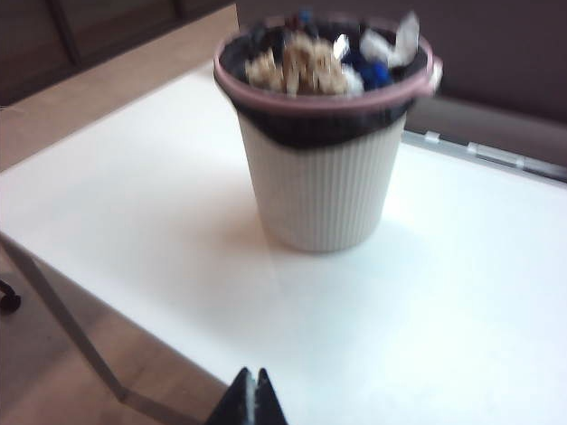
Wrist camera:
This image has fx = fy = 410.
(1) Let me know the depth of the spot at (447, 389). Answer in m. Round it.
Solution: Around 0.43 m.
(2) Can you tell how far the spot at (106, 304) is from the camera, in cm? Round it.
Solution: Approximately 55 cm.
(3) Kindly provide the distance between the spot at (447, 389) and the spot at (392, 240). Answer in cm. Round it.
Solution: Straight line: 22 cm.
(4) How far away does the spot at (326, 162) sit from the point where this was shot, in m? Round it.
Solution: 0.45 m.
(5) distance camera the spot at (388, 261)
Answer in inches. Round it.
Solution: Somewhere near 22 in.
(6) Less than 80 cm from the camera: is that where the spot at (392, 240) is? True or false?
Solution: True.
